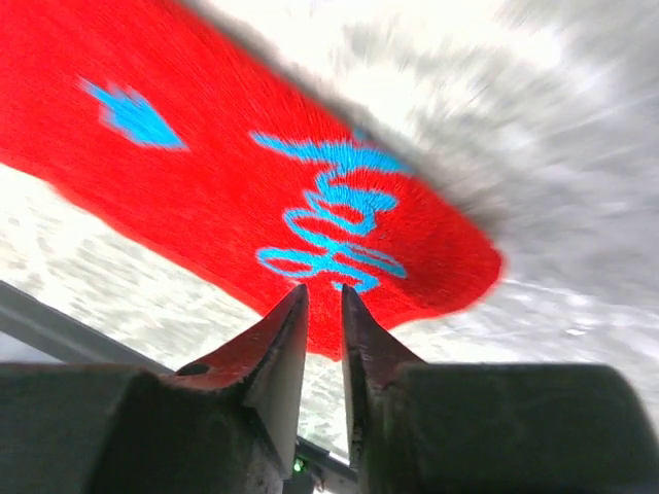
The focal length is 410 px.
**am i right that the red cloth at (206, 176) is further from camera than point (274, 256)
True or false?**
False.

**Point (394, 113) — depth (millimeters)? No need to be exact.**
127 millimeters.

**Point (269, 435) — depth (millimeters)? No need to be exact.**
70 millimeters.

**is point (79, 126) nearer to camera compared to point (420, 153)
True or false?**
False.

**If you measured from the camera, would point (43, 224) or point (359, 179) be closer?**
Point (359, 179).

